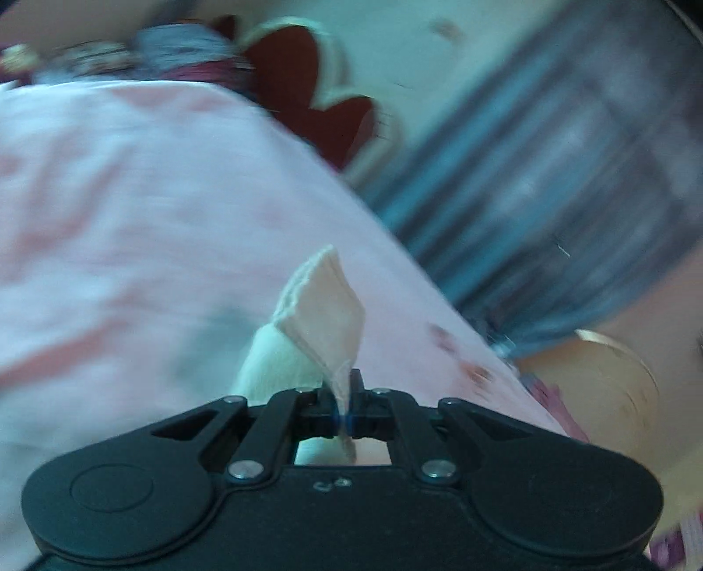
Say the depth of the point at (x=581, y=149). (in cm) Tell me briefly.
That's 107.0 centimetres.

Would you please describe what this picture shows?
A black two-fingered gripper pinches a piece of cream fabric above a pale pinkish surface in a tilted, slightly blurry view of a room with a long blue-grey curtain.

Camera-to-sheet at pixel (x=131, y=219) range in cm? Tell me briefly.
18.5 centimetres, roughly.

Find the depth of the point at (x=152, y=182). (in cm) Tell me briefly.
About 21.6 centimetres.

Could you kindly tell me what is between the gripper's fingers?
A piece of cream fabric.

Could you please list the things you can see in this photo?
A black gripper, a folded piece of cream fabric, a pale pink sheet, a blue-grey curtain, a dark red and cream headboard-like shape, some bundled fabrics and a round beige object.

